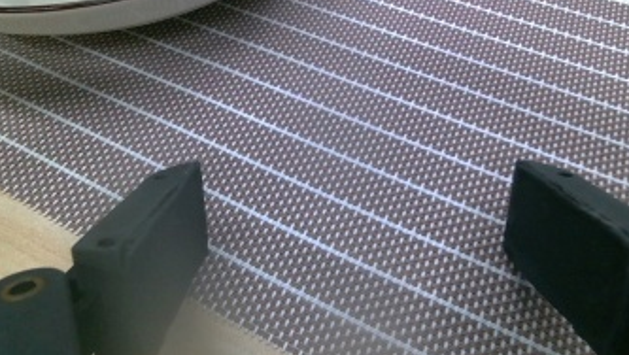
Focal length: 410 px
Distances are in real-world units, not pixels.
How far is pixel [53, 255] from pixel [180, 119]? 0.049 m
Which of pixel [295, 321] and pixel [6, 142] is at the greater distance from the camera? pixel [6, 142]
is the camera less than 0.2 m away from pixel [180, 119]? yes
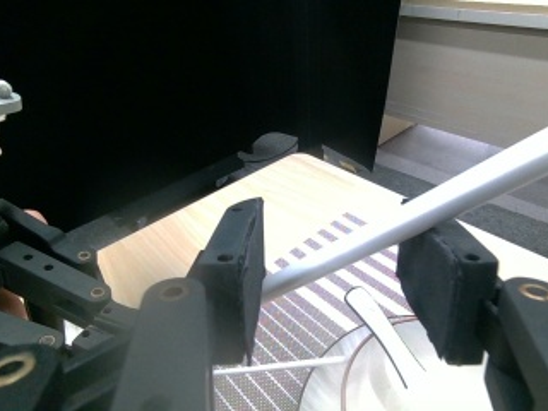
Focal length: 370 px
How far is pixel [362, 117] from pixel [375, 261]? 1.120 m
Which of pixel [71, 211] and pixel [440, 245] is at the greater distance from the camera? pixel [71, 211]
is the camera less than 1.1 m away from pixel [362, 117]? no
